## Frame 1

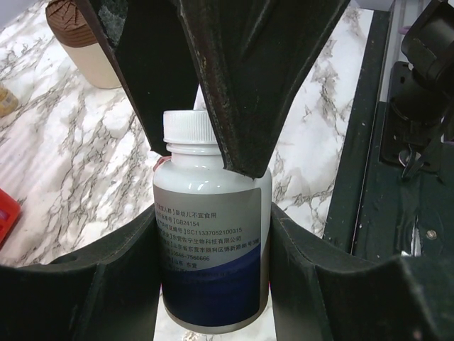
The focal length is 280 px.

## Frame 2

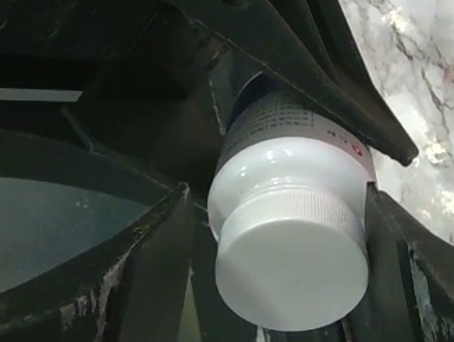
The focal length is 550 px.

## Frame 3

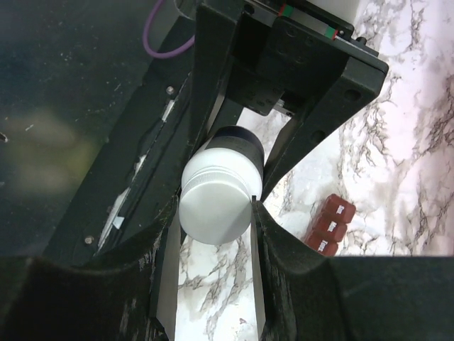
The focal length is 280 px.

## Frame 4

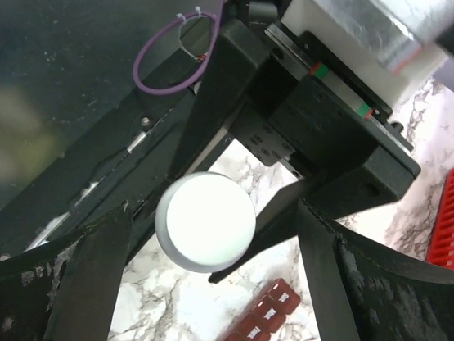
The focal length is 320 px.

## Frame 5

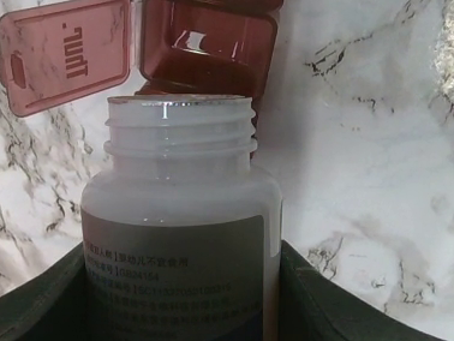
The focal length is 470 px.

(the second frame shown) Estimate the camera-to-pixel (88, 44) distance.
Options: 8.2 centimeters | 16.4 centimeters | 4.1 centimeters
16.4 centimeters
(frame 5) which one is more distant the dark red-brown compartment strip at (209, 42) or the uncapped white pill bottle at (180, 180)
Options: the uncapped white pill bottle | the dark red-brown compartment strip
the dark red-brown compartment strip
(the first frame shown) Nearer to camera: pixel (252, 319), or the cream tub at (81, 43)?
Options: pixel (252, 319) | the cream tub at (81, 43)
pixel (252, 319)
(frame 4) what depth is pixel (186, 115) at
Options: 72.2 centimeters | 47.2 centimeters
47.2 centimeters
